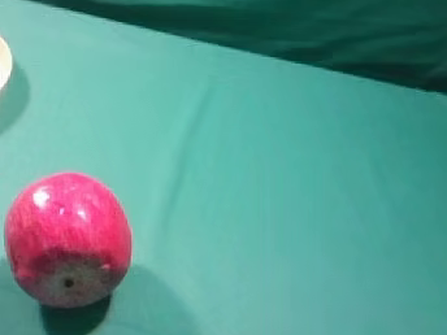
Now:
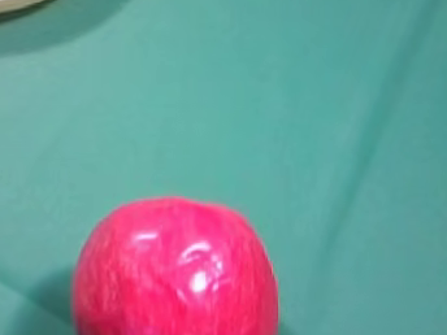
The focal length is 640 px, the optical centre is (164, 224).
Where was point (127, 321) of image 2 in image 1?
[40, 226]
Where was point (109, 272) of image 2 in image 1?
[25, 207]
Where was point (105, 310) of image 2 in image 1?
[26, 226]
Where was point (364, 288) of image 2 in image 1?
[189, 245]
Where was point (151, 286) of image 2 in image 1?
[50, 207]
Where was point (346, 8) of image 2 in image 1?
[149, 112]
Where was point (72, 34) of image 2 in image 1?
out of view
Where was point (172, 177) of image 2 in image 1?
hidden
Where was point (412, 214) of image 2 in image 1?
[210, 205]
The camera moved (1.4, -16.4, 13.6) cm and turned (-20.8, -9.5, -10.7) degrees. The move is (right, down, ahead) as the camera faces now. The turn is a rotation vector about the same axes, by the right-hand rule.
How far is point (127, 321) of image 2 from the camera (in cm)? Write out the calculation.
Match in image 1: (40, 226)
Lens distortion: small
With the camera's turn undone = (40, 226) rotated by (20.8, 9.5, 10.7) degrees = (168, -29)
Parallax in y = -29 - 321 = -350 px
Pixels from centre = -29 - 224 = -253 px
Depth = (focal length × move down - pixels from centre × move ahead) / parallax = (640 × (-16.4) - (-253) × 13.6) / (-350) = (-10496 - (-3440.8)) / (-350) = -7055.2 / (-350) = 20.2 cm
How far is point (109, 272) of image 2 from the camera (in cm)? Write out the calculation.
Match in image 1: (25, 207)
Lens distortion: small
With the camera's turn undone = (25, 207) rotated by (20.8, 9.5, 10.7) degrees = (155, -53)
Parallax in y = -53 - 272 = -325 px
Pixels from centre = -53 - 224 = -277 px
Depth = (focal length × move down - pixels from centre × move ahead) / parallax = (640 × (-16.4) - (-277) × 13.6) / (-325) = (-10496 - (-3767.2)) / (-325) = -6728.8 / (-325) = 20.7 cm
